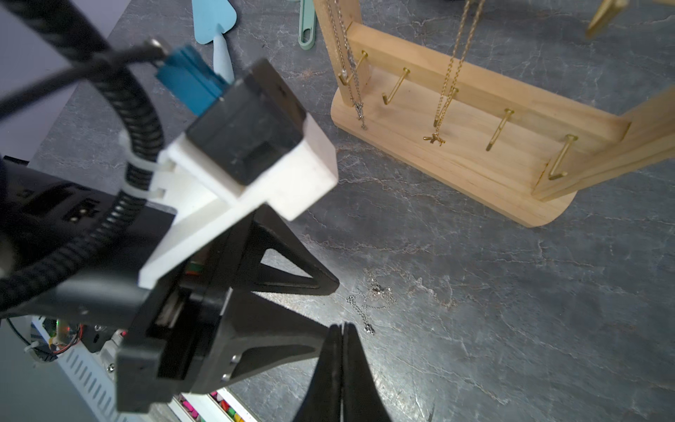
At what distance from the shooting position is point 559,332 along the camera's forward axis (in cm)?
20.3

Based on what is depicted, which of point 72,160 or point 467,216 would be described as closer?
point 467,216

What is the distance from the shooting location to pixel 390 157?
267 millimetres

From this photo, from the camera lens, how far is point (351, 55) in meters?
0.202

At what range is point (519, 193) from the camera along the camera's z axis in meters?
0.220

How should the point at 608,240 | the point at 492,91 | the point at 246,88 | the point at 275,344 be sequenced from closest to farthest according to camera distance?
the point at 246,88 → the point at 275,344 → the point at 492,91 → the point at 608,240

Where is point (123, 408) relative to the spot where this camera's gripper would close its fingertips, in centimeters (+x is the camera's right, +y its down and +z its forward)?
(-9.1, 2.9, 0.4)

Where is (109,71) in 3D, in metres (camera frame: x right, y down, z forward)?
(-0.058, -0.031, 0.060)

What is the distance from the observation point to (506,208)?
8.65 inches

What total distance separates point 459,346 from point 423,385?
0.156ft

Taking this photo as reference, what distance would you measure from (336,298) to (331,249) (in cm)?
4.8

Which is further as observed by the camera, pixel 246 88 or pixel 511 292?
pixel 511 292

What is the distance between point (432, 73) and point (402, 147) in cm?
8.3

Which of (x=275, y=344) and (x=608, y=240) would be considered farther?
(x=608, y=240)

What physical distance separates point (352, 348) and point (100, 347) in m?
0.397

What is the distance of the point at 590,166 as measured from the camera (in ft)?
0.499

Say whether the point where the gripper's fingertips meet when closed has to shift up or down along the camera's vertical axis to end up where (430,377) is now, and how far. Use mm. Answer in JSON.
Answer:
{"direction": "down", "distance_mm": 98}

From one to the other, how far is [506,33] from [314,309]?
35.4cm

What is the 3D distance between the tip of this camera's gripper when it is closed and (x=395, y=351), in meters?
0.165

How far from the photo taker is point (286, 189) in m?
0.083

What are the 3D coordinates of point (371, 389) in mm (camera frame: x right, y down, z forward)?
(9, 47, 64)

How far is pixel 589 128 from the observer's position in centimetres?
14.4

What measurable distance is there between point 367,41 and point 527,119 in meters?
0.130

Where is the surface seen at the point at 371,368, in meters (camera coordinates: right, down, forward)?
(0.032, 0.149, 0.230)

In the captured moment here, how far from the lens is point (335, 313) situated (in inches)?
9.76

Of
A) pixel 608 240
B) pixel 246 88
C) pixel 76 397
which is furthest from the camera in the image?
pixel 76 397

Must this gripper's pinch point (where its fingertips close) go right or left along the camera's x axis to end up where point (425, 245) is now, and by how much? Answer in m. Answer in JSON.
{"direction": "right", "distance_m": 0.088}
